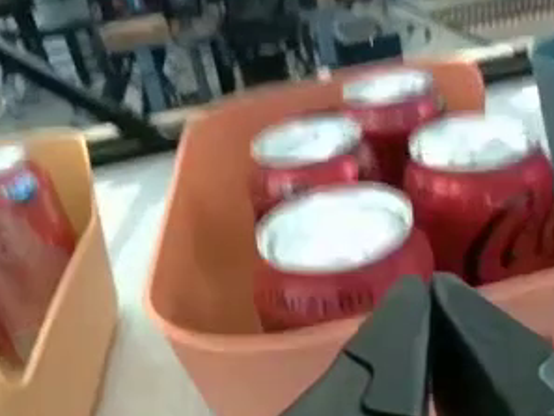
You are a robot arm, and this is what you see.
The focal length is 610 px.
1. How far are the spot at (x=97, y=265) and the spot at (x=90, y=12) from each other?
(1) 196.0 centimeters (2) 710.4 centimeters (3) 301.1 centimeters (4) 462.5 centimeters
(1) 196.0 centimeters
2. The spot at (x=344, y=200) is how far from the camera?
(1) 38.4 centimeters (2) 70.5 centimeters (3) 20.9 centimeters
(3) 20.9 centimeters
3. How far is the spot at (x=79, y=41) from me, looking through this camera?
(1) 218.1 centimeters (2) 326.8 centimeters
(1) 218.1 centimeters
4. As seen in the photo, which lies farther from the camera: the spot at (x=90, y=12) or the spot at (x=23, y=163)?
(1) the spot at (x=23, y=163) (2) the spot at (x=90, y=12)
(2) the spot at (x=90, y=12)
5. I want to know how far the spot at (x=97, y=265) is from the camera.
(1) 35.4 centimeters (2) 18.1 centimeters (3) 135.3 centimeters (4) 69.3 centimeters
(1) 35.4 centimeters
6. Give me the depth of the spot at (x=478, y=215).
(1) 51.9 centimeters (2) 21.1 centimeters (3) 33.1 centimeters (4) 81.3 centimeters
(2) 21.1 centimeters
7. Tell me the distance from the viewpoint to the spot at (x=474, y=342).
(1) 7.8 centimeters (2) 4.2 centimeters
(1) 7.8 centimeters
